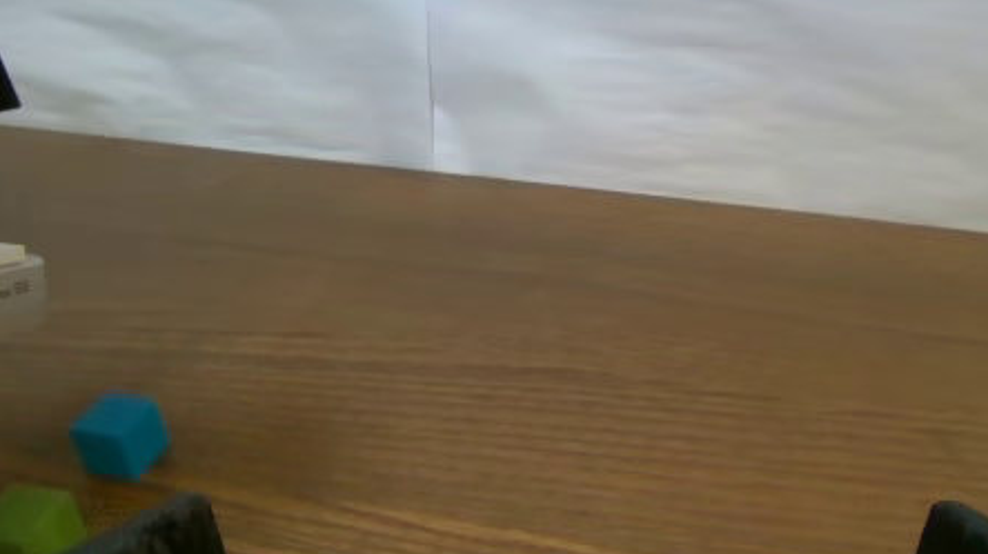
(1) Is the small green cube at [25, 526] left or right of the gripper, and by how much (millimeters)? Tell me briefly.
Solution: 205 mm to the left or so.
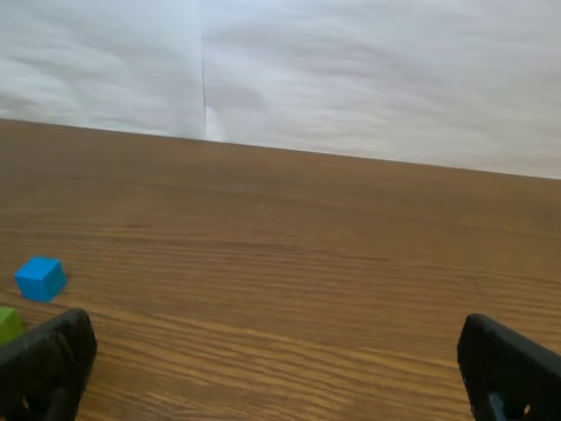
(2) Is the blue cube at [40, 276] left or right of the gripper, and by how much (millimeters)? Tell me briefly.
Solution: 202 mm to the left or so.
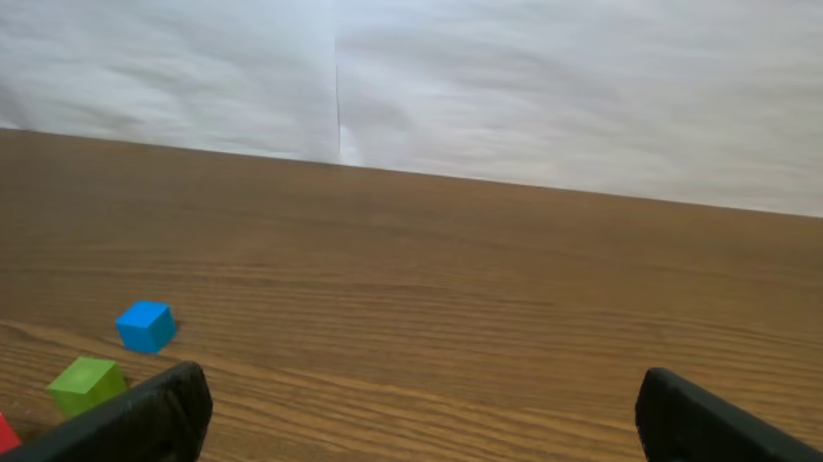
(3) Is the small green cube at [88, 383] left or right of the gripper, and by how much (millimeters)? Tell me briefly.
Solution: 205 mm to the left or so.
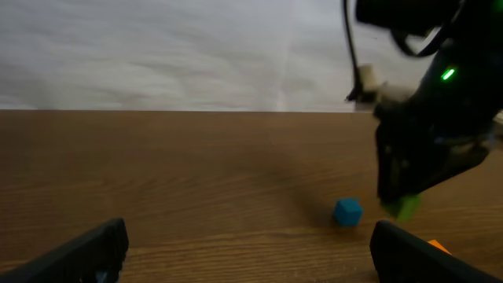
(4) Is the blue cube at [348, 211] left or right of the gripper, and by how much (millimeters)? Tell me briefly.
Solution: 124 mm to the right or so.
